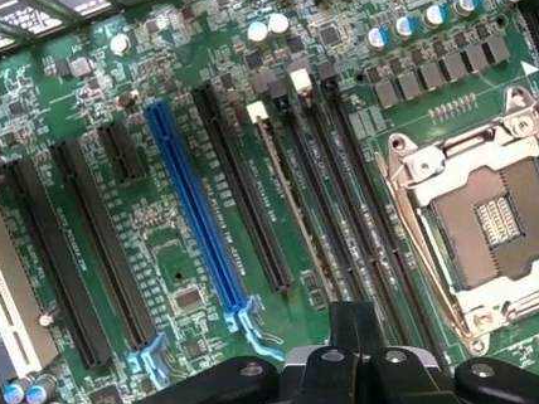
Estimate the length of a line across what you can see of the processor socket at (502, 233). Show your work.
Physical size ≈ 8.3 cm
Edges: (461, 134), (535, 312)
Size in the image = sqrt((535 - 461)^2 + (312 - 134)^2) = 193 px
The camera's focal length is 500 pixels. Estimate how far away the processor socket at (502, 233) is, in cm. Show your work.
Depth = focal length * physical size / size in the image = 500 * 8.3 / 193 = 21.5 cm
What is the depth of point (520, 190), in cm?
21.3
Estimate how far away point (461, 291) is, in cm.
21.2
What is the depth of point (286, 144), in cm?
20.9
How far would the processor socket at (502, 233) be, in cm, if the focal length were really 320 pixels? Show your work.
Depth = focal length * physical size / size in the image = 320 * 8.3 / 193 = 13.8 cm
